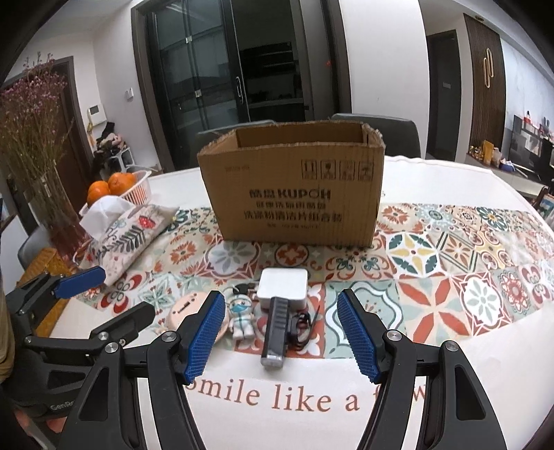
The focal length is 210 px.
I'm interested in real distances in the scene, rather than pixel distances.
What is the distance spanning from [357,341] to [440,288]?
0.699 ft

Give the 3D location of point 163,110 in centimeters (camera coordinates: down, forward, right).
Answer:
(-105.3, 133.7, -96.0)

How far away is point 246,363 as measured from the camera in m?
0.186

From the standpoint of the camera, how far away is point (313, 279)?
0.853ft

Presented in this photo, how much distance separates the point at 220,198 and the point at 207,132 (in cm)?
58.8

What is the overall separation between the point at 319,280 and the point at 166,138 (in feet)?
6.074

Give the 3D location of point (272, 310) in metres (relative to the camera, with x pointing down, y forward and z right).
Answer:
(0.071, 0.201, -0.008)

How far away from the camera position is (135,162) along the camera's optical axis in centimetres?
154.9

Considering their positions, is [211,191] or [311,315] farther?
[211,191]

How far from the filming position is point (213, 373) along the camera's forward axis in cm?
17.8

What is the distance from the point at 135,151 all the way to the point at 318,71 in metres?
1.663

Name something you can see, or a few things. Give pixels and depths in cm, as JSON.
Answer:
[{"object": "open cardboard box", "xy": [294, 194], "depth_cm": 25.5}, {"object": "small astronaut keychain", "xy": [241, 315], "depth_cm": 21.0}, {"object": "white square charger", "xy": [284, 287], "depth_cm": 22.9}]

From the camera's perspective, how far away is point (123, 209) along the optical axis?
334 mm

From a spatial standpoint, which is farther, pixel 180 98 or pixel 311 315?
pixel 180 98

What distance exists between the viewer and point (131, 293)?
0.886 feet

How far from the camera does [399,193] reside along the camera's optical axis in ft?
1.302

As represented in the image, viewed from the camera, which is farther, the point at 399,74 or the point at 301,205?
the point at 399,74

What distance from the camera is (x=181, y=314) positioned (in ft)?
0.645
